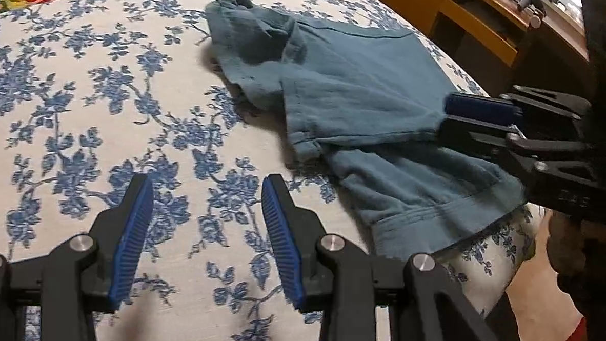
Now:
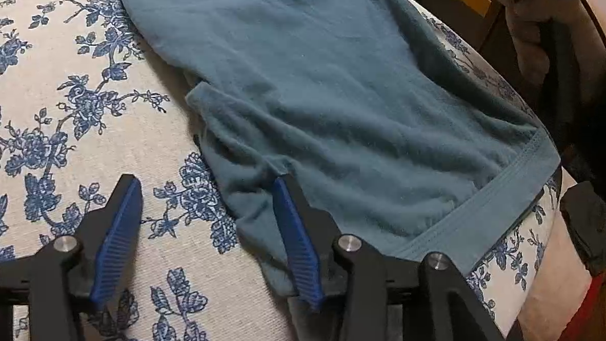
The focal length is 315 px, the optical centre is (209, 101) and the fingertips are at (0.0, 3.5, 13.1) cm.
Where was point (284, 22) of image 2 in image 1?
[351, 69]
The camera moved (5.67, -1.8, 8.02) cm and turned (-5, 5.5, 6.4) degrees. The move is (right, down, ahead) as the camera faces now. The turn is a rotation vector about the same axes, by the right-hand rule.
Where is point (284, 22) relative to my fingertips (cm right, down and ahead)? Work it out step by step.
Same point in image 1: (351, 69)
Lens distortion: too large to triangulate
Estimated depth ≈ 19.6 cm
Right of the camera ≈ 4.9 cm
Down from the camera ≈ -5.1 cm
Offset = (right, down, depth) − fingertips = (4.9, -5.1, 19.6) − (0.0, 3.5, 13.1) = (4.9, -8.6, 6.5) cm
Is that point where the fingertips would close? no
